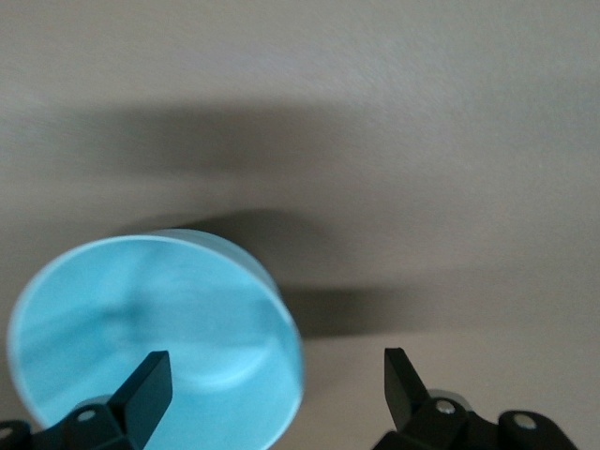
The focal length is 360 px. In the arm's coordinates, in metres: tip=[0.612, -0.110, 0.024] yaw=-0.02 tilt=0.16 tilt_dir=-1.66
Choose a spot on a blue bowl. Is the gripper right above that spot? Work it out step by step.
Blue bowl: at (141, 319)
Going straight down, the gripper lands at: (281, 327)
Offset right in the image ~ -0.078 m
Offset up in the image ~ 0.000 m
Image right, in the arm's axes = (cos(yaw), sin(yaw)) = (cos(-0.02), sin(-0.02)) = (1.000, -0.020)
Image up, in the arm's axes = (-sin(yaw), cos(yaw)) = (0.020, 1.000)
Move = offset right * image right + offset up * image up = -0.078 * (1.000, -0.020) + 0.000 * (0.020, 1.000) = (-0.078, 0.002) m
New position = tip + move = (0.612, -0.110) + (-0.078, 0.002) = (0.534, -0.108) m
Distance to move = sqrt((-0.078)**2 + 0.002**2) = 0.078 m
Lined up (within 0.02 m)? 0.078 >= 0.02, so no
